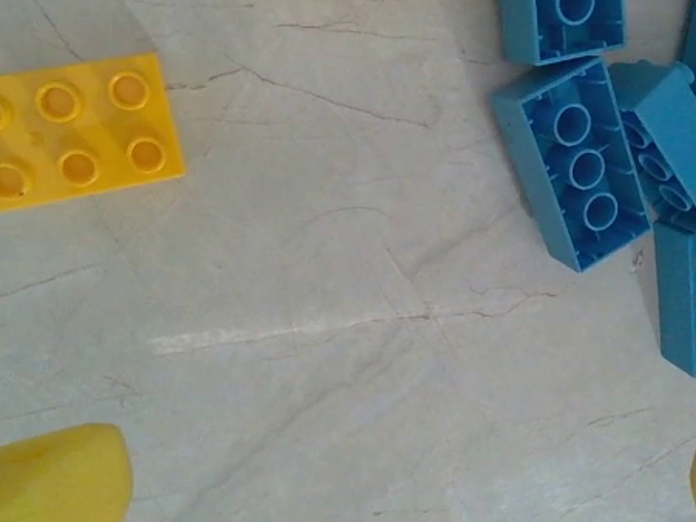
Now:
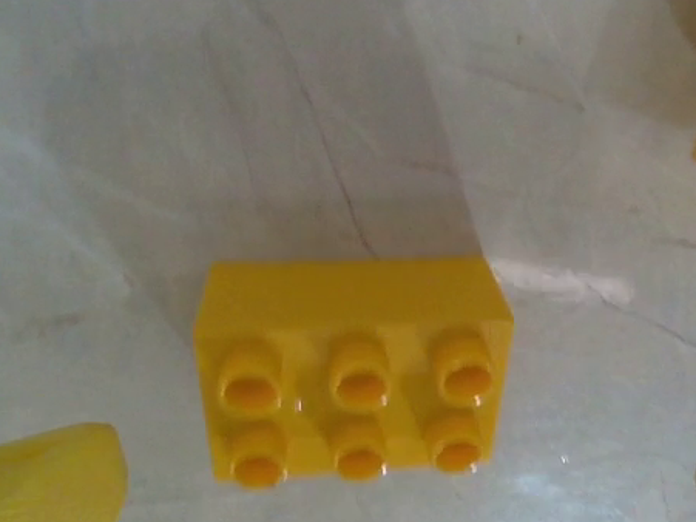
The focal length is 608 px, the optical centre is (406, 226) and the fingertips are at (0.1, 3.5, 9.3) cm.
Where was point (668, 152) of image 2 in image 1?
out of view
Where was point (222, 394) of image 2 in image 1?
out of view
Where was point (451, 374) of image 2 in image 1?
[115, 84]
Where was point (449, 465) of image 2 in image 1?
[143, 162]
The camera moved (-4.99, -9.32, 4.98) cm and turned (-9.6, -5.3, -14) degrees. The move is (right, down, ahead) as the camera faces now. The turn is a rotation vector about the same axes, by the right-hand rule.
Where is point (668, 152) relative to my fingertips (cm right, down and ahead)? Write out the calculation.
Match in image 1: out of view, so can't triangulate
Estimated depth ≈ 10.4 cm
Right of the camera = (x - centre x) * depth / focal length = (668 - 406) * 10.4 / 608 = 4.5 cm
Down from the camera = (y - centre y) * depth / focal length = (152 - 226) * 10.4 / 608 = -1.3 cm
From the fingertips = (right, down, depth) - fingertips = (4.5, -1.3, 10.4) - (0.1, 3.5, 9.3) = (4.4, -4.8, 1.1) cm
Between the fingers? no
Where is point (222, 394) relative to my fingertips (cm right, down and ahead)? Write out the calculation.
Match in image 1: out of view, so can't triangulate
Estimated depth ≈ 8.5 cm
Right of the camera = (x - centre x) * depth / focal length = (222 - 406) * 8.5 / 608 = -2.6 cm
Down from the camera = (y - centre y) * depth / focal length = (394 - 226) * 8.5 / 608 = 2.3 cm
From the fingertips = (right, down, depth) - fingertips = (-2.6, 2.3, 8.5) - (0.1, 3.5, 9.3) = (-2.7, -1.2, -0.8) cm
Between the fingers? maybe
